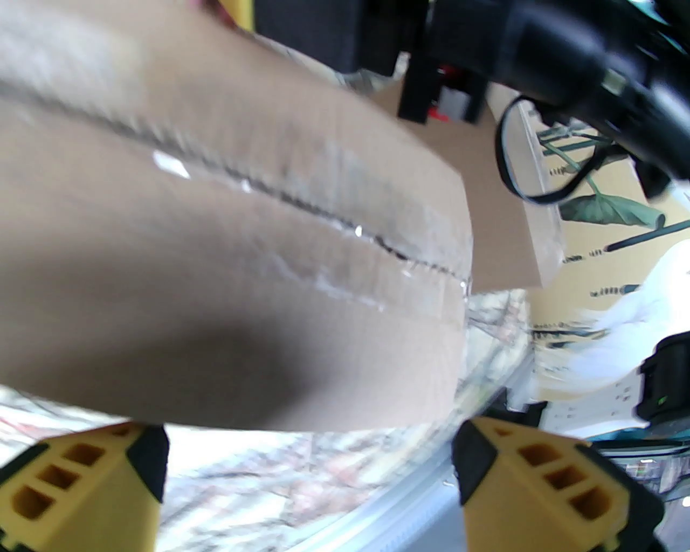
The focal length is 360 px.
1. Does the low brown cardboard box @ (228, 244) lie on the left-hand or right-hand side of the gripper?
left
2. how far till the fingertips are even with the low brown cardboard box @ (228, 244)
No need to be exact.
2cm
